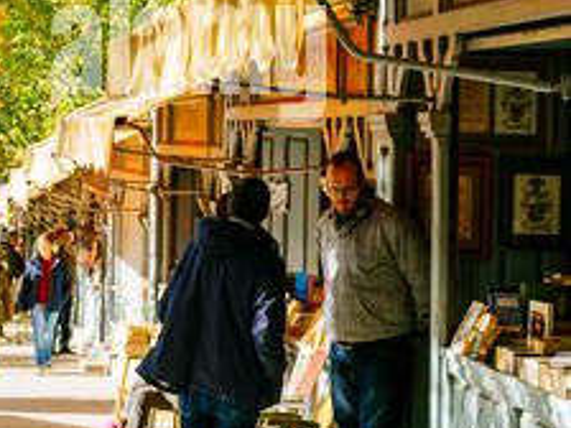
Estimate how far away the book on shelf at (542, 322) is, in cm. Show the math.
Opposite edges: (540, 300), (540, 339)
Real size ≈ 16.5 cm
Size in pixels = 339 − 300 = 39 px
Focal length ≈ 2150 px
Distance = focal length × real size / size in pixels = 2150 × 16.5 / 39 = 909.6 cm
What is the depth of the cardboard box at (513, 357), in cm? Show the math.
Opposite edges: (493, 355), (529, 355)
Real size ≈ 15.0 cm
Size in pixels = 529 − 493 = 36 px
Distance = focal length × real size / size in pixels = 2150 × 15.0 / 36 = 895.8 cm
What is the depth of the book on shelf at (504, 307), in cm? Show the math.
Opposite edges: (507, 288), (508, 330)
Real size ≈ 18.4 cm
Size in pixels = √((508 − 507)² + (330 − 288)²) = 42 px
Distance = focal length × real size / size in pixels = 2150 × 18.4 / 42 = 941.9 cm
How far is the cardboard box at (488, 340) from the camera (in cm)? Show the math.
Opposite edges: (493, 313), (477, 360)
Real size ≈ 21.7 cm
Size in pixels = √((493 − 477)² + (360 − 313)²) = 50 px
Distance = focal length × real size / size in pixels = 2150 × 21.7 / 50 = 933.1 cm
